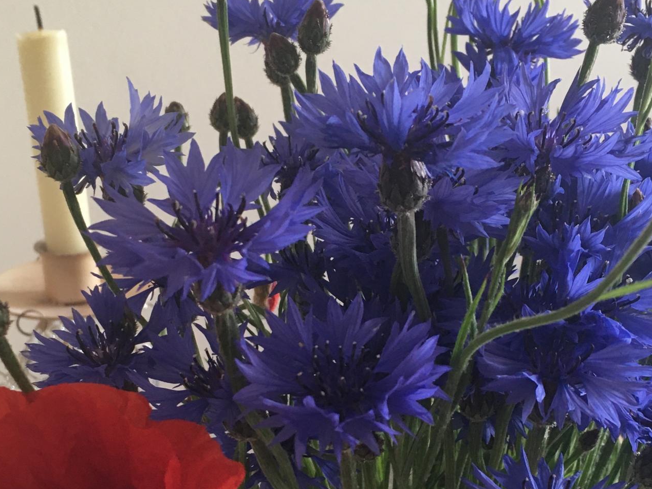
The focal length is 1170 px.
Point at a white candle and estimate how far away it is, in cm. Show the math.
Location: (39, 102)
Edges: (41, 31), (62, 252)
Size in the image = √((62 − 41)² + (252 − 31)²) = 222 px
True size ≈ 10.6 cm
Distance from the camera = focal length × true size ÷ size in the image = 1170 × 10.6 ÷ 222 = 55.9 cm
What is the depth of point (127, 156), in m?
0.350
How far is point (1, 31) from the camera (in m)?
0.756
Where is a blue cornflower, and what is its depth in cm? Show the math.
Location: (204, 225)
Edges: (107, 255), (315, 191)
Size in the image = √((315 − 107)² + (255 − 191)²) = 218 px
True size ≈ 5.4 cm
Distance from the camera = focal length × true size ÷ size in the image = 1170 × 5.4 ÷ 218 = 29.0 cm
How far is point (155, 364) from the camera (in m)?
0.339
